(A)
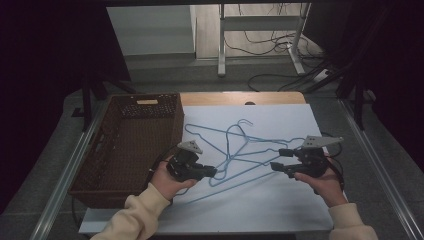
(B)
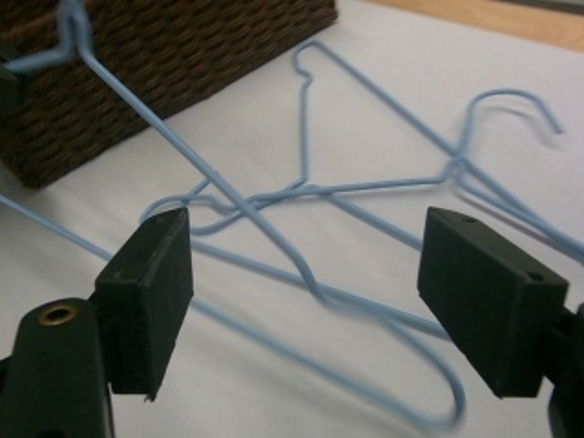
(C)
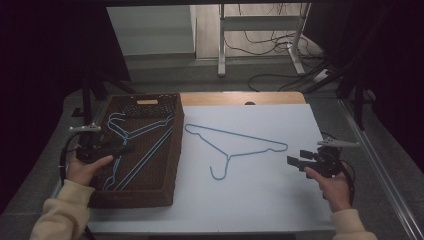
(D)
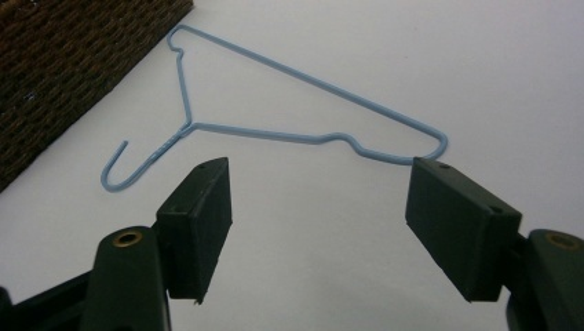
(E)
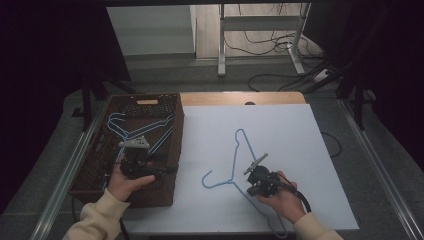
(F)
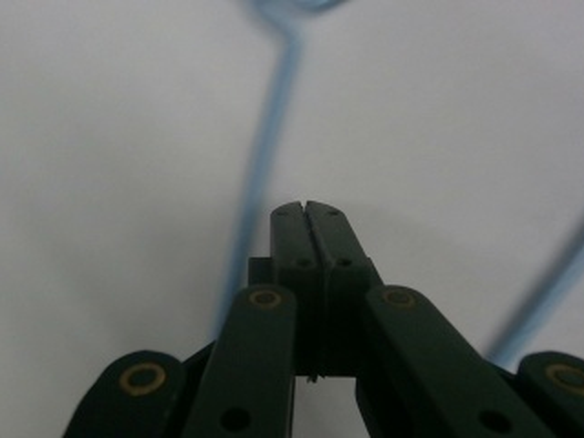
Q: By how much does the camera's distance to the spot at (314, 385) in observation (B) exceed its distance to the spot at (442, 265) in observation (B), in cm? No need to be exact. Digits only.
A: 10
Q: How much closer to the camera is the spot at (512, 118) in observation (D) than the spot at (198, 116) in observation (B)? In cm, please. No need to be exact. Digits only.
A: 18
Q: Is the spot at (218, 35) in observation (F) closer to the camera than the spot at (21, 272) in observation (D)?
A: Yes
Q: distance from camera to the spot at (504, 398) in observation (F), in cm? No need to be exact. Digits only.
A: 5
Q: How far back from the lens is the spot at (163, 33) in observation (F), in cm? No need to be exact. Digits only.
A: 13
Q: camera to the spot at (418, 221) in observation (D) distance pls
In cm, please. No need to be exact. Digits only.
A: 9
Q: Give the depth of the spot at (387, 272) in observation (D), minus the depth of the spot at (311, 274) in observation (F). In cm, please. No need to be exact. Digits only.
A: 9
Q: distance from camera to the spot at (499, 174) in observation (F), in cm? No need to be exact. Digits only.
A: 13
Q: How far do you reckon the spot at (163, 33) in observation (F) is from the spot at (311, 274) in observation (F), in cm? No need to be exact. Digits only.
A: 10
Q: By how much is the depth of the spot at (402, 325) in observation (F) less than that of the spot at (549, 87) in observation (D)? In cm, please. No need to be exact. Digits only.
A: 14
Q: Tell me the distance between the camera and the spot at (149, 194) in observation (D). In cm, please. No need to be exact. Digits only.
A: 26
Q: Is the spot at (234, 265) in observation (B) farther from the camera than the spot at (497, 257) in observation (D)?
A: Yes
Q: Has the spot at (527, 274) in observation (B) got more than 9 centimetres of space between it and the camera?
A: No
